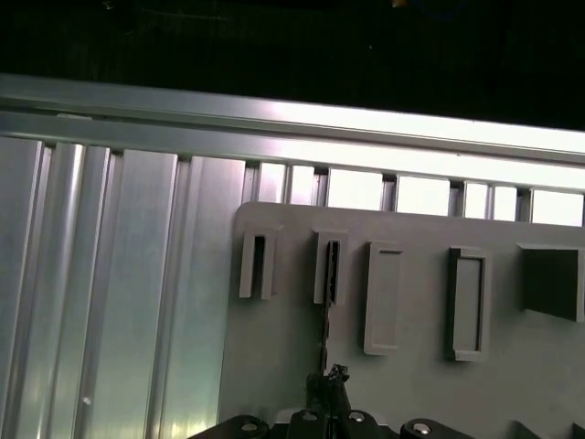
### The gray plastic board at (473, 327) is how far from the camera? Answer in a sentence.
It's 18.9cm away.

